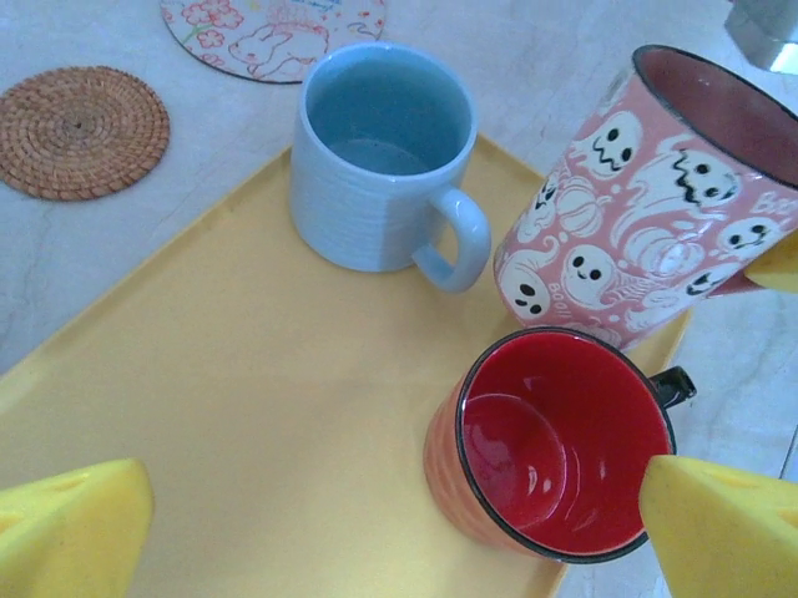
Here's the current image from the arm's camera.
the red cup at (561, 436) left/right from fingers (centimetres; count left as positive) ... -8.9
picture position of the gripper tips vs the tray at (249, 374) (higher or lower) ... lower
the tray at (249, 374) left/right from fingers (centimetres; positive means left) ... 7.6
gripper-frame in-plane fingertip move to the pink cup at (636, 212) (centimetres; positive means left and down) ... -9.0, -2.3
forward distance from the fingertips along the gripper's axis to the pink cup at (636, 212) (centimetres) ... 10.7
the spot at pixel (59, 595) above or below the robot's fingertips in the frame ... below
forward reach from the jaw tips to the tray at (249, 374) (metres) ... 0.150
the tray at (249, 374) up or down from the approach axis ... down
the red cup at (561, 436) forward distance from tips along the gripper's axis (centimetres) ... 13.2
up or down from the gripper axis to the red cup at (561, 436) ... down
